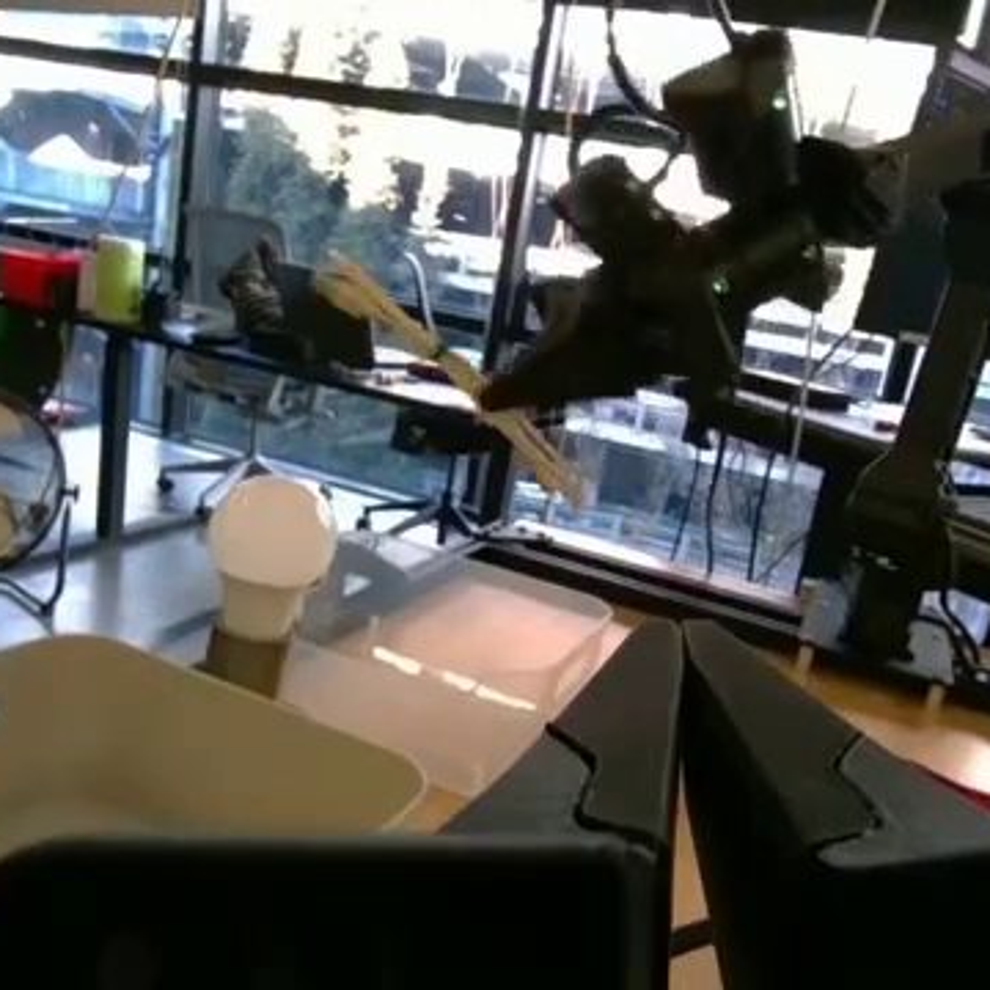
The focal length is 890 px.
[INFO] the white bulb width (real): 5 cm
[INFO] camera range to the white bulb: 41 cm
